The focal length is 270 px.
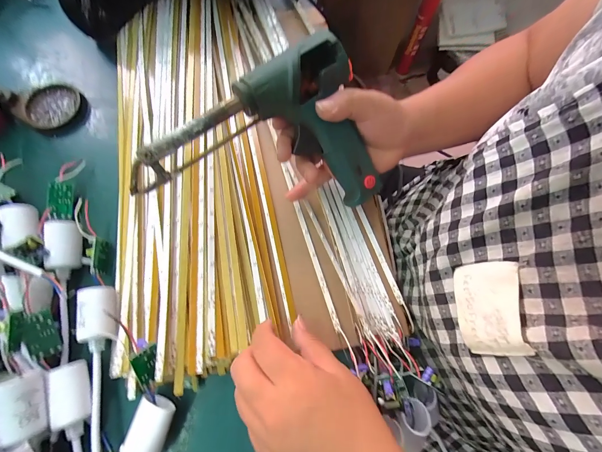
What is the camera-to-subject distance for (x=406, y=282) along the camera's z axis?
0.289 metres

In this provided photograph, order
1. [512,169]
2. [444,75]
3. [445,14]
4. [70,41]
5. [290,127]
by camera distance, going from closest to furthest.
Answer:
1. [512,169]
2. [290,127]
3. [70,41]
4. [445,14]
5. [444,75]

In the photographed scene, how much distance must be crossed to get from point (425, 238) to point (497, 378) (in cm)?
10.7

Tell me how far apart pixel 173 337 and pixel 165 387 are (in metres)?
0.052

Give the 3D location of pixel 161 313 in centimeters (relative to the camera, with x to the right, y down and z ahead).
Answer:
(-11.8, 7.4, 23.1)

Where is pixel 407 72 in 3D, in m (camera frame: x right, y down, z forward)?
(0.458, -0.658, 1.178)

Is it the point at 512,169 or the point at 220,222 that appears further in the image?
the point at 220,222

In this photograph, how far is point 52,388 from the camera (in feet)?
0.715

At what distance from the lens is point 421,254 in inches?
9.45

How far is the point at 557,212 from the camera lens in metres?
0.167

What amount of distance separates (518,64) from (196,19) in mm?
367

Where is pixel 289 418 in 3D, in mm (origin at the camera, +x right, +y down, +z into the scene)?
(-7, 119, 169)

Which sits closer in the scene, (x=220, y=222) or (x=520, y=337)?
(x=520, y=337)

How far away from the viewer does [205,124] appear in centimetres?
20.2

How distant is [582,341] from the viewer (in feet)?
0.443

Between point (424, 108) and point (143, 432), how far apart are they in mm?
369

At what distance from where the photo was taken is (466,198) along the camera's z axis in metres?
0.203

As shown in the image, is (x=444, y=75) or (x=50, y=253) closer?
(x=50, y=253)

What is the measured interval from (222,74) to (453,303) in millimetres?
357

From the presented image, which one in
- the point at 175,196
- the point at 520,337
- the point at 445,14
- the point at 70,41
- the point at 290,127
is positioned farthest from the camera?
the point at 445,14

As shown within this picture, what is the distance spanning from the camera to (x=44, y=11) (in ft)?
1.235

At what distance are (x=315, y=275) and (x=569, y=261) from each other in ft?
0.604

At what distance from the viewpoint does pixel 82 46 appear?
356 millimetres
